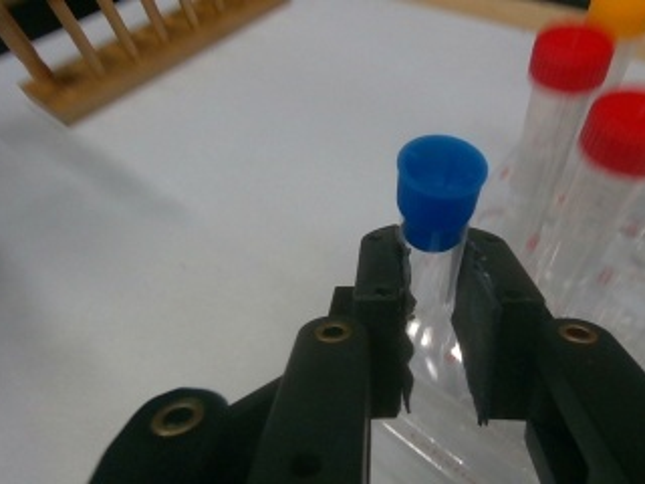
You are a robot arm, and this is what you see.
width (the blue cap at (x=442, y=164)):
12 mm
